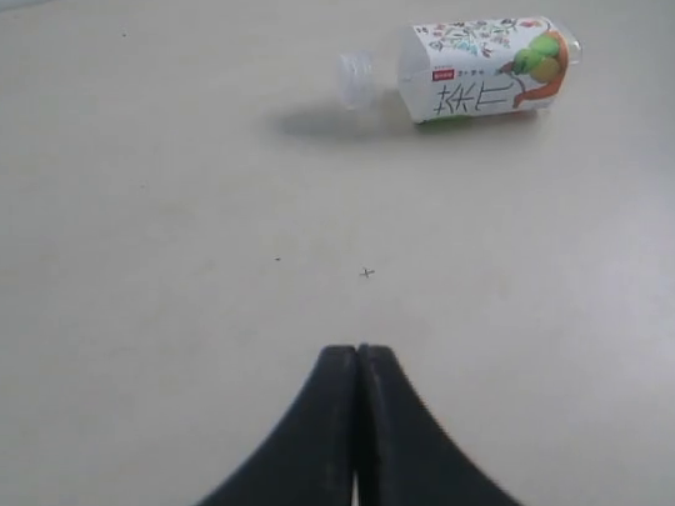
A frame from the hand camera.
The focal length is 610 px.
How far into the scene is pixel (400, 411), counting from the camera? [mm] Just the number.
91
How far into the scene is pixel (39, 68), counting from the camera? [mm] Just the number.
479
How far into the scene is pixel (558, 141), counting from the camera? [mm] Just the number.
470
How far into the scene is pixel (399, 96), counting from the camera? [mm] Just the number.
492
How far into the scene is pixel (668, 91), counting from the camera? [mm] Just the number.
522
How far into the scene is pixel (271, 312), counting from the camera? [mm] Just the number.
357
